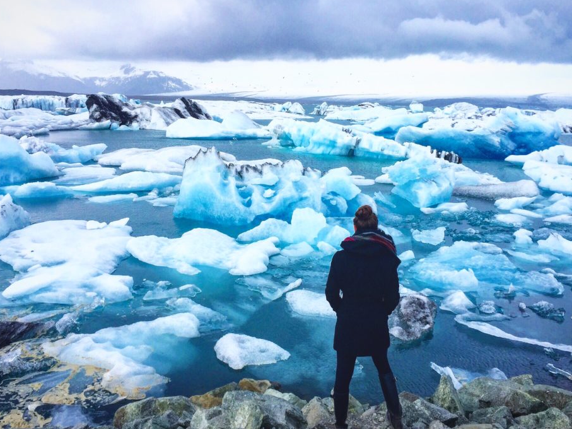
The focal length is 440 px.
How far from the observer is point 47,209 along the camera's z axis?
9817mm

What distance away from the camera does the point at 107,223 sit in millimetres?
8681

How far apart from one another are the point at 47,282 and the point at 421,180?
8903 millimetres

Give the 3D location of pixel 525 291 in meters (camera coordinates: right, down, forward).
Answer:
(3.24, 1.05, 5.89)

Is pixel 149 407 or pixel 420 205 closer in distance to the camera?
pixel 149 407

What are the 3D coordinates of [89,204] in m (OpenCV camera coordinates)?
(-4.58, -0.23, 10.26)

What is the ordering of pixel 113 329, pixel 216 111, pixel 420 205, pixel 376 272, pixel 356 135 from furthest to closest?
pixel 216 111 → pixel 356 135 → pixel 420 205 → pixel 113 329 → pixel 376 272

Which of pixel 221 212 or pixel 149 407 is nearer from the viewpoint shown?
pixel 149 407

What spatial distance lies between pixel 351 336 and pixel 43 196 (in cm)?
1098

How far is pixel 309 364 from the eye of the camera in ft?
13.7

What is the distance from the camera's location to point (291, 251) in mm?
7213

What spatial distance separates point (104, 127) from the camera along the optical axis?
27.5m

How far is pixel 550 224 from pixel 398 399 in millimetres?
8905

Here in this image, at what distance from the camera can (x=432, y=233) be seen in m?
8.25

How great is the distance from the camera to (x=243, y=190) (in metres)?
9.21

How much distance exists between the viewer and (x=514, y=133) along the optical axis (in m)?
18.3

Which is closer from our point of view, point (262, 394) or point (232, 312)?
point (262, 394)

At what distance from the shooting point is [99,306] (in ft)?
17.0

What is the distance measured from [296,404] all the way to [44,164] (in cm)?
1240

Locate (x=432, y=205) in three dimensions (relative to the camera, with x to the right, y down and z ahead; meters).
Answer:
(3.73, -0.23, 11.08)

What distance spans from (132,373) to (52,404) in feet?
2.15

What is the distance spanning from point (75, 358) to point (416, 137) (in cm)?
1751

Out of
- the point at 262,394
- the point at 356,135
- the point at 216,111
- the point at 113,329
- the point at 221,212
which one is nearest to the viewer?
the point at 262,394
